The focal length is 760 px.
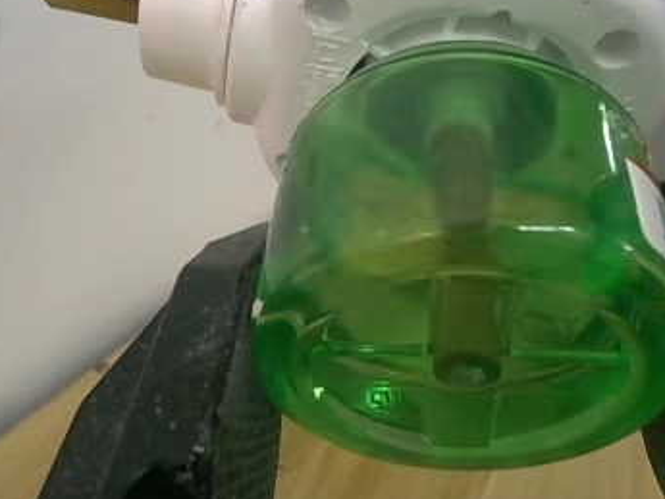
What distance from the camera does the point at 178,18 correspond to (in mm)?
91

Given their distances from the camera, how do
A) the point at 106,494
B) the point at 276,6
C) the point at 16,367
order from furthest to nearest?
1. the point at 16,367
2. the point at 276,6
3. the point at 106,494

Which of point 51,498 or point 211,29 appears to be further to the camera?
point 211,29

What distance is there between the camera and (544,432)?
0.077 m

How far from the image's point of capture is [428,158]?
0.067m

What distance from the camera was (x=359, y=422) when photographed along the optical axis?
3.09 inches

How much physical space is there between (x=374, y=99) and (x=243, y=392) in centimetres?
3.0

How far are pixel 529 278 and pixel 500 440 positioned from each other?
0.023 meters

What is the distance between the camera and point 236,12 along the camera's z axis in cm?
9.0

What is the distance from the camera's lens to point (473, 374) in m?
0.071

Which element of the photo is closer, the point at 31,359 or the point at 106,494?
the point at 106,494

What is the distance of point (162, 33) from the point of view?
0.093m

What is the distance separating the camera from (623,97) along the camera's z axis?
8.6 cm

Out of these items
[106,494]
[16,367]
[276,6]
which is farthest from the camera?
[16,367]

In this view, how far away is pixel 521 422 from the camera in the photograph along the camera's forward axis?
3.02 inches

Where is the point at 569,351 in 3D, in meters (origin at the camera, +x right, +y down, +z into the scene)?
(0.022, 0.009, 0.069)

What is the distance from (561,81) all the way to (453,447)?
3.9 cm

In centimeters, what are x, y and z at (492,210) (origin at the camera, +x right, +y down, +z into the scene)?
(1.3, -0.3, 6.2)

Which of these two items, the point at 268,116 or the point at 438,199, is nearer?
the point at 438,199

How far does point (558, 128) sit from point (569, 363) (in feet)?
0.072

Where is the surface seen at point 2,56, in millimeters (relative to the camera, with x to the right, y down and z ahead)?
(-114, -67, 266)

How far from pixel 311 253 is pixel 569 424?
0.032 metres

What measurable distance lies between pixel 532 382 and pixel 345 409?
0.019m
